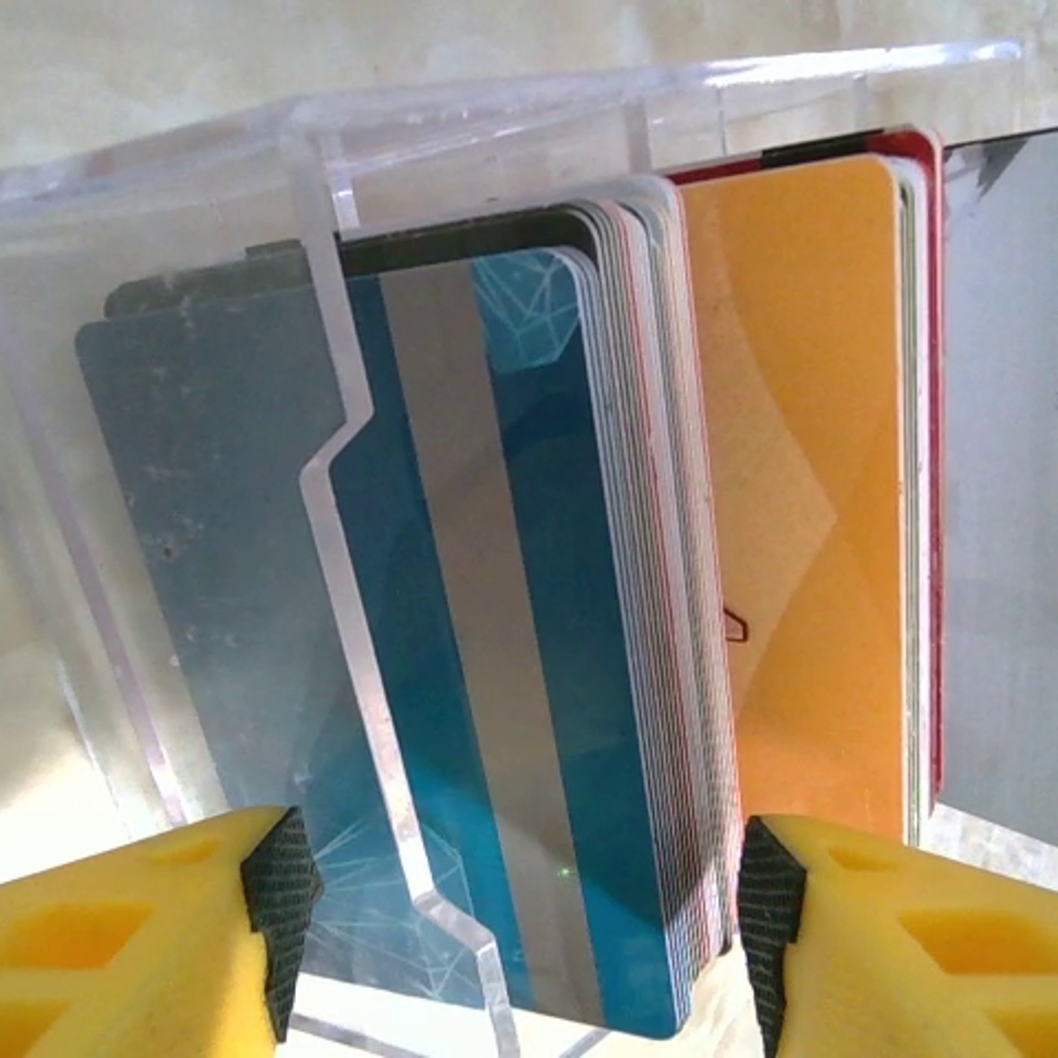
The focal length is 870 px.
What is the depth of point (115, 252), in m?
0.10
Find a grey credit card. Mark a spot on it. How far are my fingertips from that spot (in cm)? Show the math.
Where the fingertips would meet: at (526, 852), depth ≈ 9.4 cm
Grey credit card: at (1050, 221), depth ≈ 10.1 cm
Ahead = object depth - fingertip depth = 10.1 - 9.4 = 0.7 cm
Right of the fingertips ≈ 6.2 cm
Down from the fingertips ≈ -7.1 cm
Total distance = √(ahead² + right² + down²) = √(0.7² + 6.2² + (-7.1)²) = 9.5 cm
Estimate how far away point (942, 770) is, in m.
0.12
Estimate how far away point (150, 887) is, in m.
0.07
